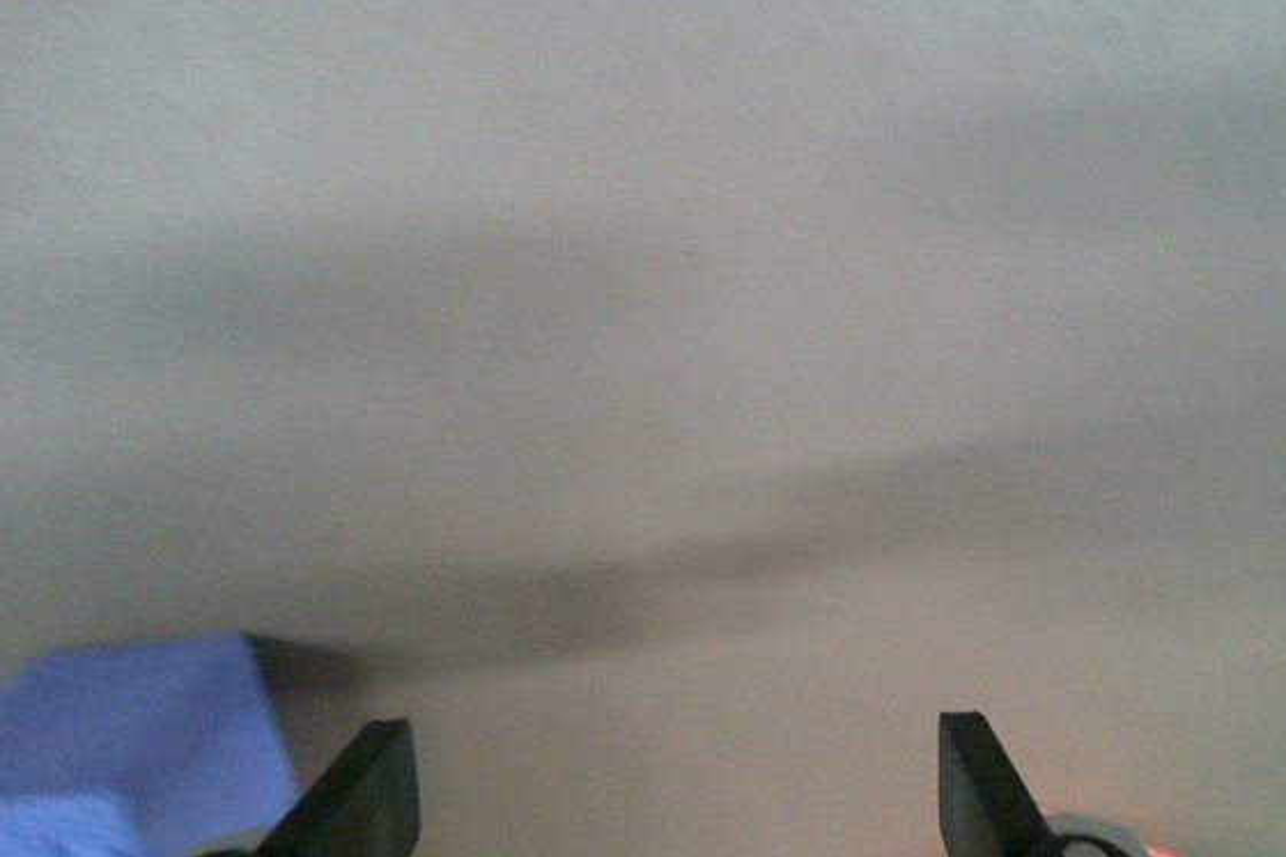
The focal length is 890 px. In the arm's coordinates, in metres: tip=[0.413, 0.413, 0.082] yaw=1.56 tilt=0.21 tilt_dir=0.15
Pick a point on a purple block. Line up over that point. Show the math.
Purple block: pixel (141, 750)
Going straight down, the gripper lands at: (687, 517)
Gap right in the picture ≈ -0.127 m
Gap up in the picture ≈ -0.030 m
Picture right, in the arm's axes = (cos(yaw), sin(yaw)) = (cos(1.56), sin(1.56)) = (0.011, 1.000)
Picture up, in the arm's axes = (-sin(yaw), cos(yaw)) = (-1.000, 0.011)
Move = gap right · picture right + gap up · picture up = -0.127 · (0.011, 1.000) + (-0.030) · (-1.000, 0.011) = (0.029, -0.127) m
Target = tip + move = (0.413, 0.413) + (0.029, -0.127) = (0.442, 0.286) m
Distance to move = √(0.029² + (-0.127)²) = 0.130 m
Lined up to begin with (within 0.02 m)? 0.130 ≥ 0.02, so no
